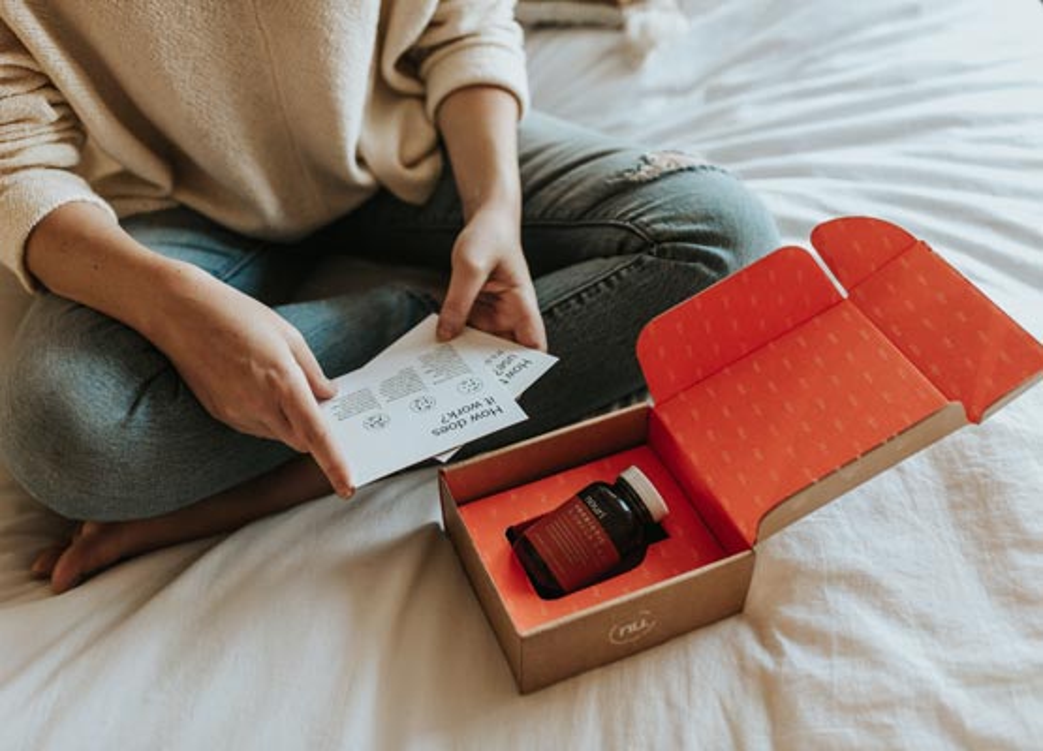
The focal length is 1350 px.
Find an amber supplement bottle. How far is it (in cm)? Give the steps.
Pixel: (589, 534)
Endpoints: (529, 575), (656, 490)
Size in the image = sqrt((656 - 529)**2 + (575 - 490)**2) = 153 px
Real size ~ 10.0 cm
Distance from the camera = focal length * real size / size in the image = 1350 * 10.0 / 153 = 88.2 cm
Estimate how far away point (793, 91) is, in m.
1.238
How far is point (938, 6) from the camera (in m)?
1.292
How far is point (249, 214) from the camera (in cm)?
108.0
